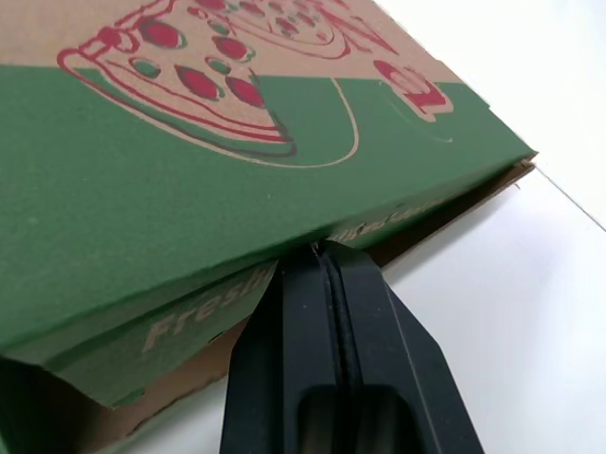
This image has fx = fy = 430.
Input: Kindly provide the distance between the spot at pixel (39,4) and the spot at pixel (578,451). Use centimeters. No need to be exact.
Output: Around 24 cm.
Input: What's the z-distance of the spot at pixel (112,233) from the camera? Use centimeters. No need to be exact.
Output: Around 6 cm.
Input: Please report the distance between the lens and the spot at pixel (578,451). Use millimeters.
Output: Around 182 mm.
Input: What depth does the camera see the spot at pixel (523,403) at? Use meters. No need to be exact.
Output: Around 0.19 m.
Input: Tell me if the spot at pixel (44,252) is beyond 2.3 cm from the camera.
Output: Yep.
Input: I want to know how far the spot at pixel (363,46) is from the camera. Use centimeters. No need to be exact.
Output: Around 17 cm.
